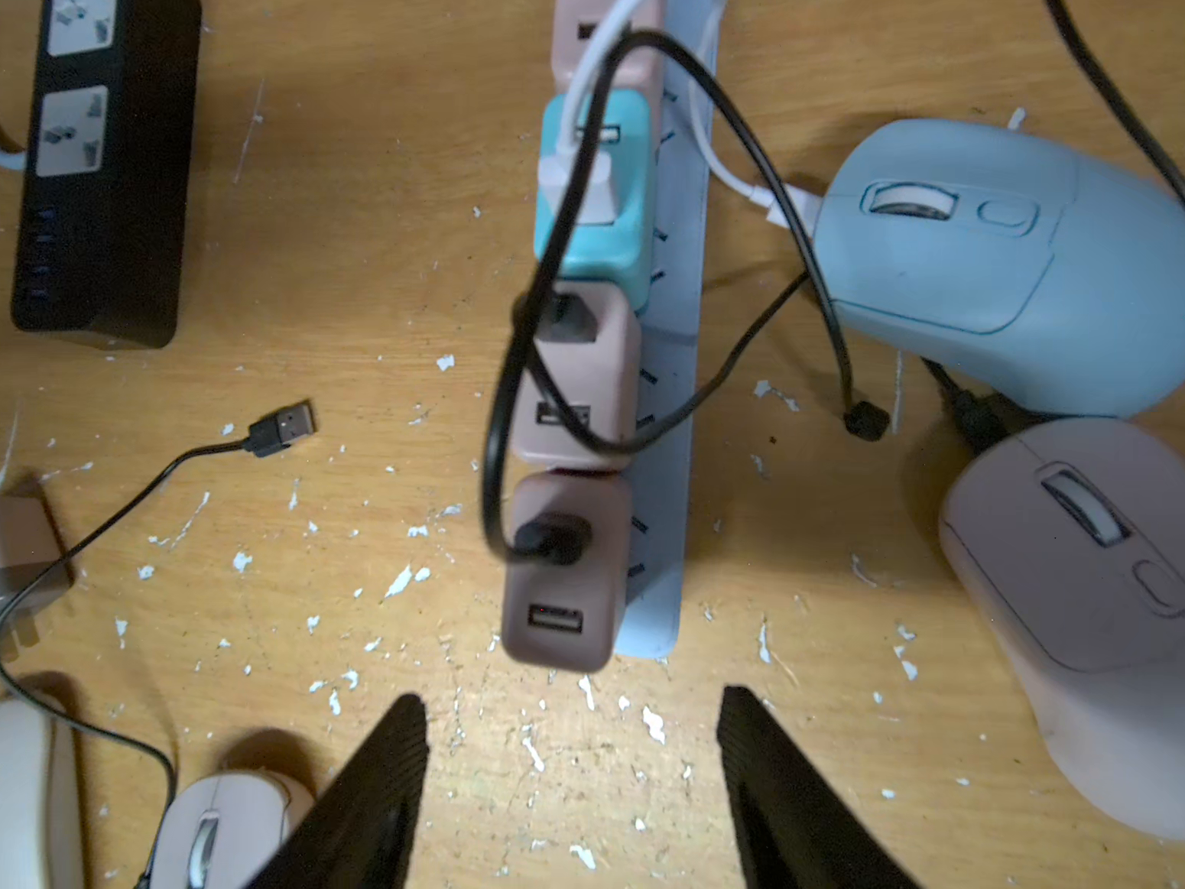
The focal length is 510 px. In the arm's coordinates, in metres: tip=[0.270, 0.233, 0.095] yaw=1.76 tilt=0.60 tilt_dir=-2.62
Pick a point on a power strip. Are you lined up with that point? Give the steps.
Power strip: pixel (659, 607)
Going straight down, the gripper lands at: (580, 682)
Gap right in the image ≈ 0.015 m
Gap up in the image ≈ 0.006 m
Image right, in the arm's axes = (cos(yaw), sin(yaw)) = (cos(1.76), sin(1.76)) = (-0.188, 0.982)
Image up, in the arm's axes = (-sin(yaw), cos(yaw)) = (-0.982, -0.188)
Move = gap right × image right + gap up × image up = 0.015 × (-0.188, 0.982) + 0.006 × (-0.982, -0.188) = (-0.009, 0.014) m
Goal = tip + move = (0.270, 0.233) + (-0.009, 0.014) = (0.261, 0.247) m
Length of the move = √((-0.009)² + 0.014²) = 0.017 m
Lined up (within 0.02 m)? 0.017 < 0.02, so yes
